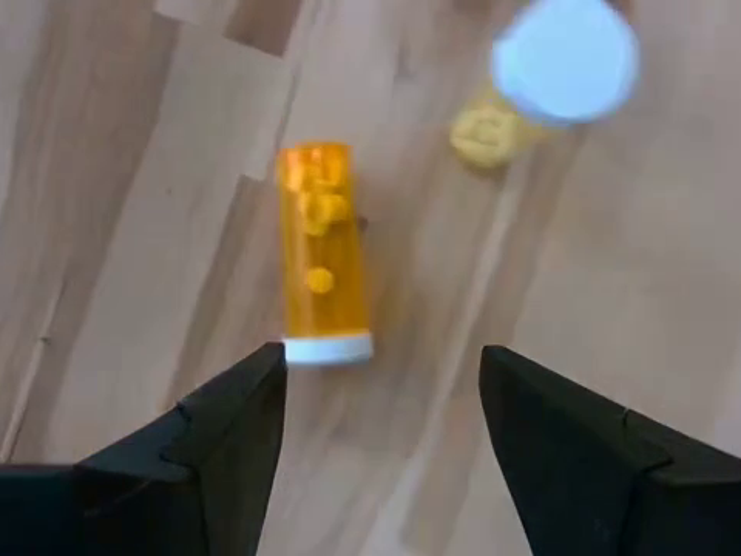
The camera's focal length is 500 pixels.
Which side of the image centre is crowded by the capped bottle at pixel column 564, row 57, right or left?
right
Suppose the frame gets spun around a half turn. Would the capped bottle at pixel column 564, row 57 then be to the right or left of the orange bottle at pixel column 318, row 254?
left
If you slide a sheet of paper up over the printed photo from its bottom edge, which of the orange bottle at pixel column 318, row 254 or the capped bottle at pixel column 564, row 57 gets hidden first?
the orange bottle
